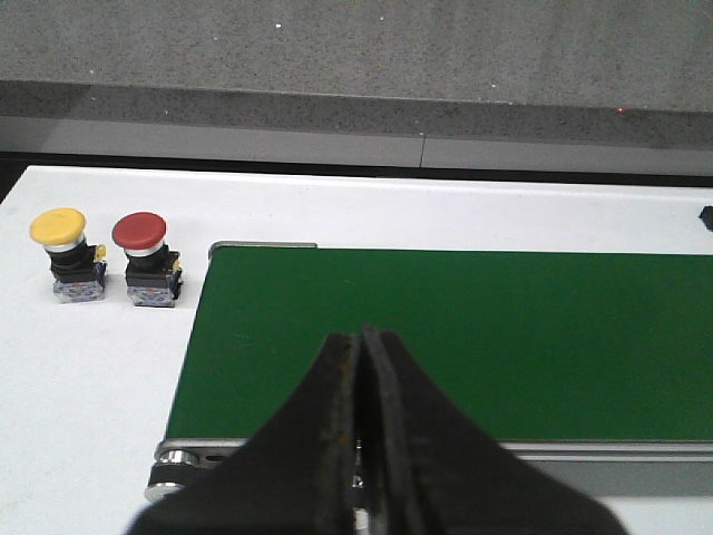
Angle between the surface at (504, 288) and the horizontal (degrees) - 0°
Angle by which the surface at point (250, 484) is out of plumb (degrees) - 48°
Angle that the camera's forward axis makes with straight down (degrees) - 44°
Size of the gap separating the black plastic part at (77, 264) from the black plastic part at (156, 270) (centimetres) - 2.8 cm
